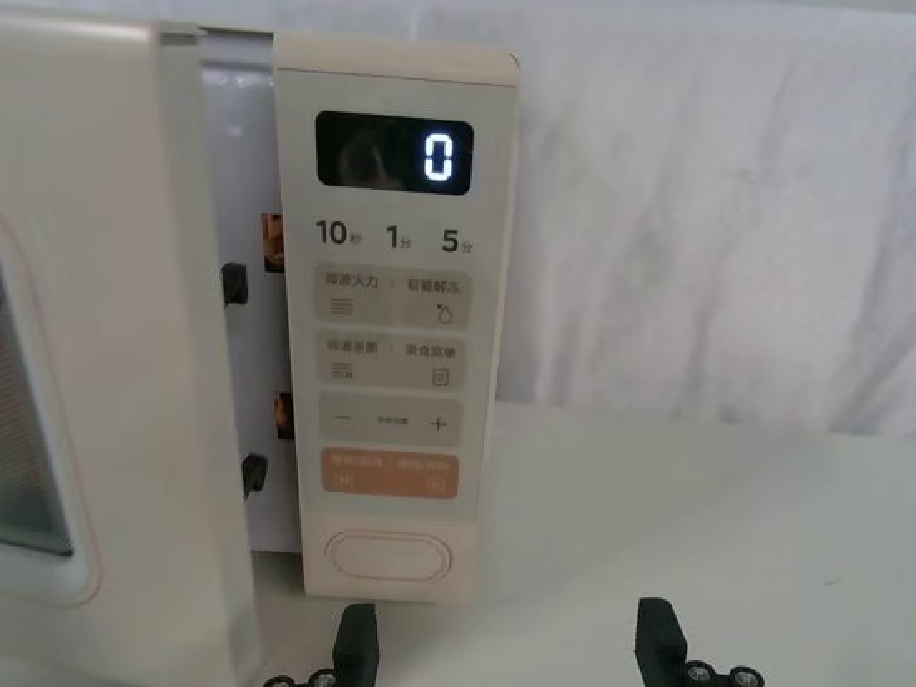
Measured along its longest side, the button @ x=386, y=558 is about 65 millimetres.
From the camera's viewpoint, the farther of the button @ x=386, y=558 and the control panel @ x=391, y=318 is the button.
